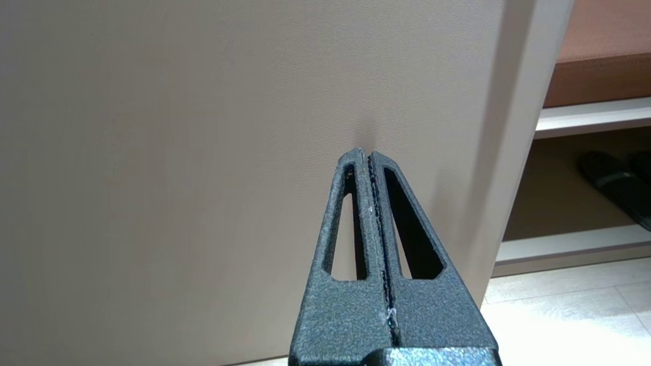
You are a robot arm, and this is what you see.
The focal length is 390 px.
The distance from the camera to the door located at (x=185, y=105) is 43 cm.
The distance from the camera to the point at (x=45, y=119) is 42 cm.
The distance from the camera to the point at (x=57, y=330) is 68 cm.
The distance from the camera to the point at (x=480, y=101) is 47 cm.
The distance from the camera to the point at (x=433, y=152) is 51 cm.
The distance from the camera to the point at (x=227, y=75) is 41 cm.
